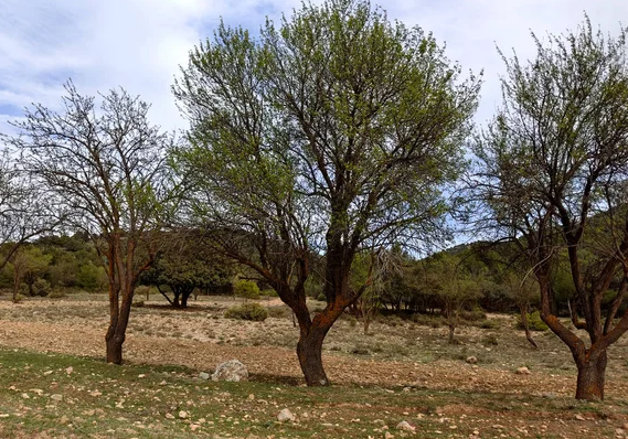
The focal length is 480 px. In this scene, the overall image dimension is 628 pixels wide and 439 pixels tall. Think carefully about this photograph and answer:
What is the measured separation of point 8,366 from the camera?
32.9 ft

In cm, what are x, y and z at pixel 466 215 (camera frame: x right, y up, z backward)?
(348, 9, -1101)

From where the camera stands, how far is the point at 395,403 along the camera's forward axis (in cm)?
908

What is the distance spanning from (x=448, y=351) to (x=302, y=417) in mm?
16863

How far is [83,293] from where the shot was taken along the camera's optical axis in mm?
61227

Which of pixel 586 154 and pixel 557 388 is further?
pixel 557 388

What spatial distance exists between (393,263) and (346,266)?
59.9 inches

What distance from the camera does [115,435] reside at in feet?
20.4

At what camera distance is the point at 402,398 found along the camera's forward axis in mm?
9548

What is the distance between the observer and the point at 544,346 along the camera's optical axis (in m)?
26.8

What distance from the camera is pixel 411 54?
10315mm

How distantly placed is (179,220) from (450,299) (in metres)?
22.5

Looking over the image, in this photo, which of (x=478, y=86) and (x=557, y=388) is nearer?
(x=478, y=86)

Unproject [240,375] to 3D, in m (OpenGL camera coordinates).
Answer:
(-1.88, -3.97, -12.22)

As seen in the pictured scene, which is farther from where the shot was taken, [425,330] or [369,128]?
[425,330]

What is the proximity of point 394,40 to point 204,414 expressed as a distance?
26.9ft

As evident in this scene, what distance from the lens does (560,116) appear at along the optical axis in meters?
9.56

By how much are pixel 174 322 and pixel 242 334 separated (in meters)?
6.77

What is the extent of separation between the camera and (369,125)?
9924mm

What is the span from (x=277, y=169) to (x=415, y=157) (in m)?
2.97

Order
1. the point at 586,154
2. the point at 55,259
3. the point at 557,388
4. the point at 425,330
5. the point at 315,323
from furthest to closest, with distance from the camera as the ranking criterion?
the point at 55,259 > the point at 425,330 > the point at 557,388 > the point at 315,323 > the point at 586,154

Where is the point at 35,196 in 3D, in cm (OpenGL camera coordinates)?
(-809, 66, -1385)

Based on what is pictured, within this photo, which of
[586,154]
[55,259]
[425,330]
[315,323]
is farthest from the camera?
[55,259]
